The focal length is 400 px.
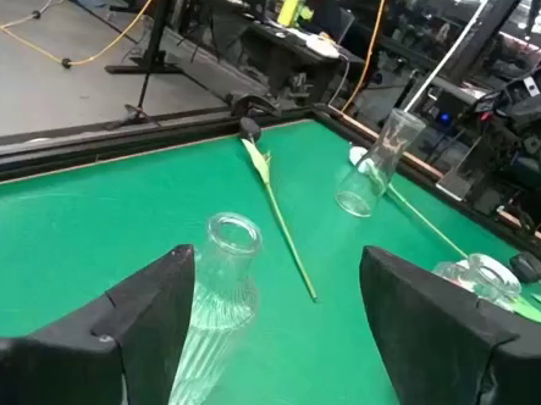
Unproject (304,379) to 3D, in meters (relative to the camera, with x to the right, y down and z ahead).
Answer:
(0.025, 0.134, 0.300)

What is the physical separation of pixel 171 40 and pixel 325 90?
2.141 m

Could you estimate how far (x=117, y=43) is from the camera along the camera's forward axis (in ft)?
10.319

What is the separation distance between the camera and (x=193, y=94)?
2.927m

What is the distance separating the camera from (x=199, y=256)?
0.194 metres

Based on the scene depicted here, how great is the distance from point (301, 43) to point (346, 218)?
5.703 feet

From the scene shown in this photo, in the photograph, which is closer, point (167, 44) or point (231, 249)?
point (231, 249)

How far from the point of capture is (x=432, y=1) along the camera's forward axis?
307.5cm

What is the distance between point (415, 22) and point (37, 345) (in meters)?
3.627

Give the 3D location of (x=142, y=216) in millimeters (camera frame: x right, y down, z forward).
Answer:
(-121, 13, 364)

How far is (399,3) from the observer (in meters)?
3.153

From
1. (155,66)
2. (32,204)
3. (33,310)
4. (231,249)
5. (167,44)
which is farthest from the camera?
(167,44)

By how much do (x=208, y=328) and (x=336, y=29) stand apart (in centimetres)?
316.9

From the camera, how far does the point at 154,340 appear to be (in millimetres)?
72

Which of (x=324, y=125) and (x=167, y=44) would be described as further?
(x=167, y=44)

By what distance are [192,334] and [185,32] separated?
4.221 metres

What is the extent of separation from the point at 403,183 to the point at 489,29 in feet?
1.867

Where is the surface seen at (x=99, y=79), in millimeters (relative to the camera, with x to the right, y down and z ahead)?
(-1121, -804, 2496)

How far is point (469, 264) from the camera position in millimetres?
350

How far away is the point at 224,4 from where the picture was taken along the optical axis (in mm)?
2103

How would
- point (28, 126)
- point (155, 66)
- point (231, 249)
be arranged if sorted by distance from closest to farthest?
point (231, 249)
point (28, 126)
point (155, 66)

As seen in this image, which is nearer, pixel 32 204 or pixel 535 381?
pixel 535 381

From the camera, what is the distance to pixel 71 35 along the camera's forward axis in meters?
2.870
